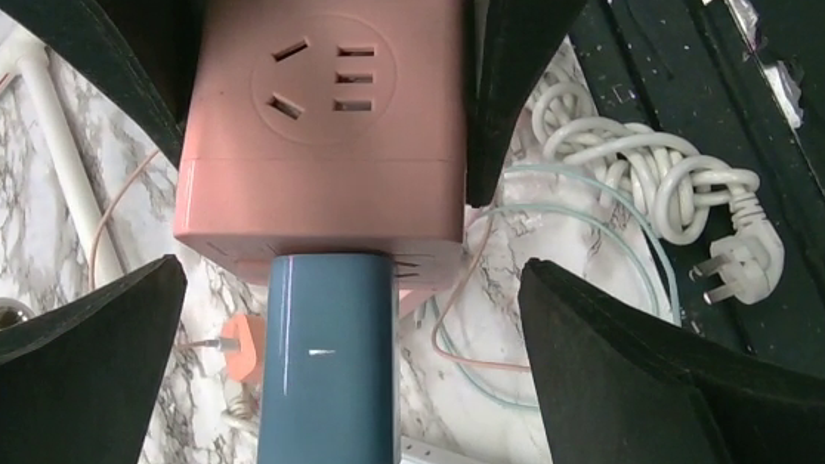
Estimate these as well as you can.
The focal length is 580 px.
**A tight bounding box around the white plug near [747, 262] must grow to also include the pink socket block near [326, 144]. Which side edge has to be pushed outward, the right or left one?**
left

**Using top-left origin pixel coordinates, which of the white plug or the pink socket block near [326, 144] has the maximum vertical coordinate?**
the white plug

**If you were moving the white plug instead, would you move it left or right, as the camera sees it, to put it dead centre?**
left

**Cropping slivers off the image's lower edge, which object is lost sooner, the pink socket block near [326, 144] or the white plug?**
the white plug

